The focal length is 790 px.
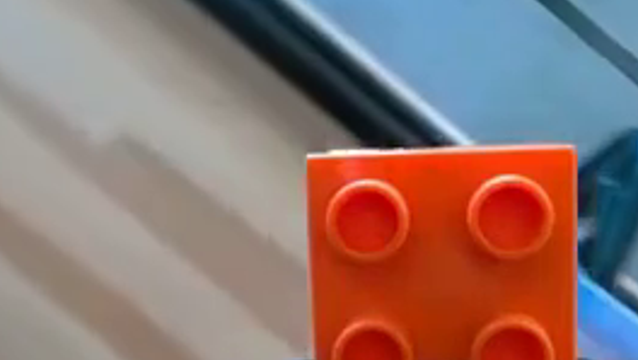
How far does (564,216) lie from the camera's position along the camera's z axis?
0.293 ft

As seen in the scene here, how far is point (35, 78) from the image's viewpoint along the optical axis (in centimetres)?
32.0

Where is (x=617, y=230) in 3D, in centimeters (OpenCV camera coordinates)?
(13.5, 2.3, 34.4)

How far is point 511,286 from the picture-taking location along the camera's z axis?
0.090 m

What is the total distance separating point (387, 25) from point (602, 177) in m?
1.334

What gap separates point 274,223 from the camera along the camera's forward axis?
0.326 meters

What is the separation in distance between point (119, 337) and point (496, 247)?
22.0 cm

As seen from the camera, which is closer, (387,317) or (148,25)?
(387,317)

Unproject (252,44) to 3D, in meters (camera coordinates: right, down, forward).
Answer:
(-0.029, -0.060, 0.363)

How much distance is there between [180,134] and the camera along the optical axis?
0.331 m

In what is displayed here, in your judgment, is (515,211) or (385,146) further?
(385,146)

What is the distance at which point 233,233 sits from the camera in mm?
317

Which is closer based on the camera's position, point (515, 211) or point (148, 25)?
point (515, 211)

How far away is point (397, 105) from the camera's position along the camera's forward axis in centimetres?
35.9

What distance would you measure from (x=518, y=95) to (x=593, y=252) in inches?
55.69

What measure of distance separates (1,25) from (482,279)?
0.287 meters

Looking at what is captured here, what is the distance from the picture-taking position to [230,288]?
1.001ft

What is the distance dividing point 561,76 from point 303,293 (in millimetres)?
1590

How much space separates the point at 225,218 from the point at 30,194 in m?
0.074

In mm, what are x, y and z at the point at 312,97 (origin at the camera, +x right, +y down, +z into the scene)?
(-2, -36, 361)

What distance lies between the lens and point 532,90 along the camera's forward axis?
1722mm
